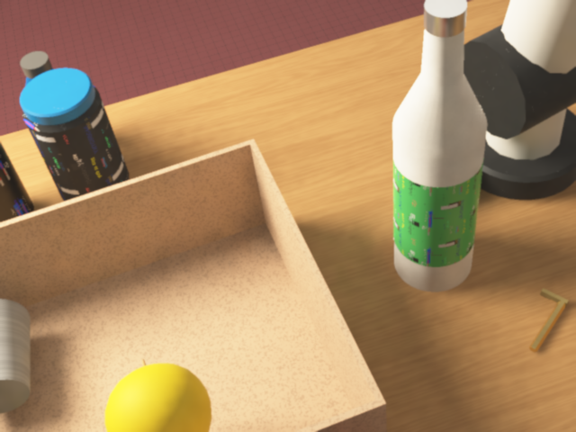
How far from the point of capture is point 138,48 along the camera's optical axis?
210.9 centimetres

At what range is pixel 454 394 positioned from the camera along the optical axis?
27.65 inches

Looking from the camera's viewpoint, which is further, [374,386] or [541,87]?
[541,87]

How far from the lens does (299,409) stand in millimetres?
705

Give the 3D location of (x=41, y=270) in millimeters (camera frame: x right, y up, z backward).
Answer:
(-240, -53, -782)

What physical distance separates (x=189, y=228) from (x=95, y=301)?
119 millimetres

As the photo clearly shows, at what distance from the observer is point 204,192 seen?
78.4 centimetres

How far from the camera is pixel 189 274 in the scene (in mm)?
816

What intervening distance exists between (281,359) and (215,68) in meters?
1.385

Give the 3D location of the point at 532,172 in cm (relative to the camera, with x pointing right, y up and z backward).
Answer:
(24.7, 4.4, -81.3)

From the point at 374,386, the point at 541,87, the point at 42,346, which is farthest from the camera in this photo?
the point at 42,346

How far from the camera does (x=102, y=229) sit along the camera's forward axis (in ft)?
2.530

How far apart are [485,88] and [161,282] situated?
0.372 metres

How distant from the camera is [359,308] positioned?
771mm

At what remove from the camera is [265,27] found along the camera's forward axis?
2.108 m

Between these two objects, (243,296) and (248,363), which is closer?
(248,363)

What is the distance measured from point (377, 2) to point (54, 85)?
1.464 m
